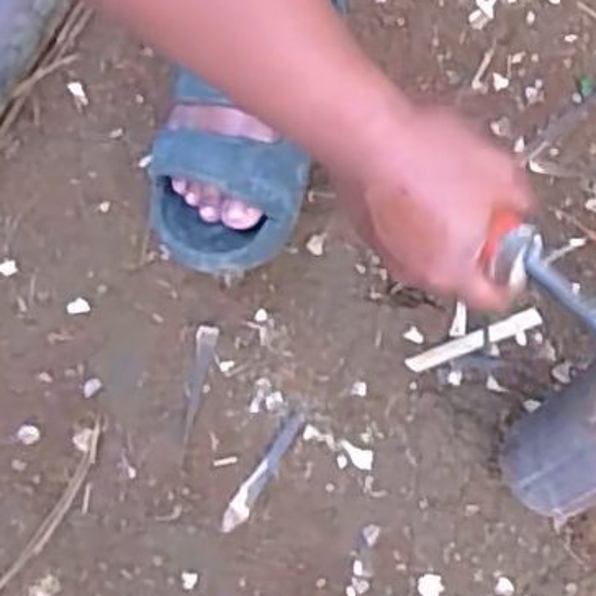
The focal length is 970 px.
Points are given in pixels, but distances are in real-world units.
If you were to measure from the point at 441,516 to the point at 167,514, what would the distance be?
19.7 centimetres

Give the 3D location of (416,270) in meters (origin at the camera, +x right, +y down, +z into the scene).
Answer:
(0.061, -0.014, 0.491)

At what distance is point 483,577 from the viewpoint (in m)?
0.676

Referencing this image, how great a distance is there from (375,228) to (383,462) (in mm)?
265

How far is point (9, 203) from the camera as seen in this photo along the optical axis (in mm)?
798

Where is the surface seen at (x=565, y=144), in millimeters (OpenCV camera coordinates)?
(223, -128, 779)

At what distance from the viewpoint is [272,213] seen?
0.717 metres

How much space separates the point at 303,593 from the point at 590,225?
0.359 m

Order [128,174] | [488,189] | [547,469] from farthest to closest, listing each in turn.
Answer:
[128,174], [547,469], [488,189]

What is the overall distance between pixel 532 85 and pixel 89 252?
387mm

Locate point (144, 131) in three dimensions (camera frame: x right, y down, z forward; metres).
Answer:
(-0.122, -0.136, 0.810)

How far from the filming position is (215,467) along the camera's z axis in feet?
2.385

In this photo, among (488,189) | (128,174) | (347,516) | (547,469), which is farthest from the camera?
(128,174)

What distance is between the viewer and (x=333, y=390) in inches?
28.64

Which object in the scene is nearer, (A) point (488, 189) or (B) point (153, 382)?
(A) point (488, 189)

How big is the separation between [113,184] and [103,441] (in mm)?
205

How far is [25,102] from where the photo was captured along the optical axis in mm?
818

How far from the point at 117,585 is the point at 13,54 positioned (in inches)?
16.23

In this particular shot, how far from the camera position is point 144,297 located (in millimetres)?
770

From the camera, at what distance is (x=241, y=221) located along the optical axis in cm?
71.4

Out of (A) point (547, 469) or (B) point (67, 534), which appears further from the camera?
(B) point (67, 534)

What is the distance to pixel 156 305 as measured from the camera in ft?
2.522

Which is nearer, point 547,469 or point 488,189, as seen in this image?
point 488,189
